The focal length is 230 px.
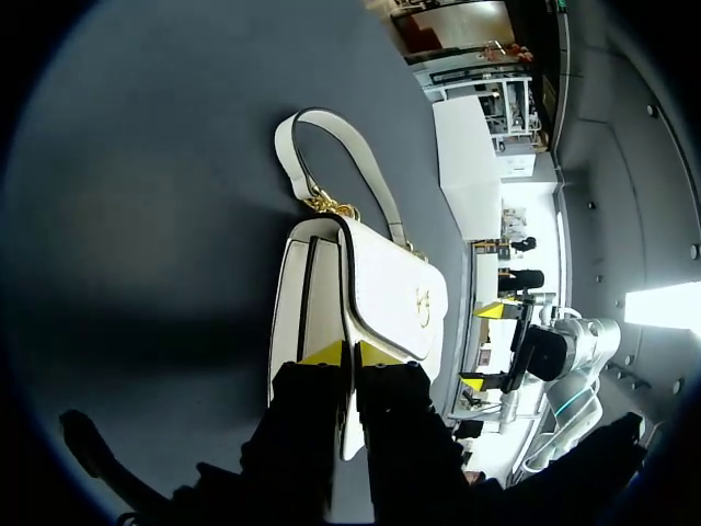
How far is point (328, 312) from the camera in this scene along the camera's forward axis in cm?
12.6

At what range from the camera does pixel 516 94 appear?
210.9cm

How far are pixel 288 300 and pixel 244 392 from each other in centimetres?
6.6

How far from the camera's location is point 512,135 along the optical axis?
9.496 ft

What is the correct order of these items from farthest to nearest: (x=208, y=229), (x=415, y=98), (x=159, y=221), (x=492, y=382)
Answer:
1. (x=415, y=98)
2. (x=492, y=382)
3. (x=208, y=229)
4. (x=159, y=221)

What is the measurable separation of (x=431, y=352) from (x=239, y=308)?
0.162 m

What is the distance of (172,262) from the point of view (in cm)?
8.7

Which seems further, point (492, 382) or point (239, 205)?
point (492, 382)

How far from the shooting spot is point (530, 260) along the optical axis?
4.165m

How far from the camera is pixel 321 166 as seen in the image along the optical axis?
0.175 metres

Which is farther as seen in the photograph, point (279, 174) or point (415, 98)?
point (415, 98)

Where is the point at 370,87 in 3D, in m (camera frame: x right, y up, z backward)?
(0.028, 0.235, -0.248)

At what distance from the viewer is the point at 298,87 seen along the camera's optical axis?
0.485 ft

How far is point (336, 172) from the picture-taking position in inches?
7.48

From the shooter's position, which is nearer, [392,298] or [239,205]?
[239,205]

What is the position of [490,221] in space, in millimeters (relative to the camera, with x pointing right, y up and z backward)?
(412, 115, -588)

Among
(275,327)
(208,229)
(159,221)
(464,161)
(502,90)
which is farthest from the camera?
(502,90)

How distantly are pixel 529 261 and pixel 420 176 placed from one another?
5.520 m

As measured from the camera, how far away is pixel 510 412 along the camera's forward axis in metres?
1.159

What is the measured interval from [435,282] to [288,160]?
0.168m

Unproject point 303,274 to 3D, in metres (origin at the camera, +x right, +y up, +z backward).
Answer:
(-0.028, -0.008, -0.141)

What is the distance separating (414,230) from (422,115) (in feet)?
1.045

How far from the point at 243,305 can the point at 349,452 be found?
10.4 centimetres
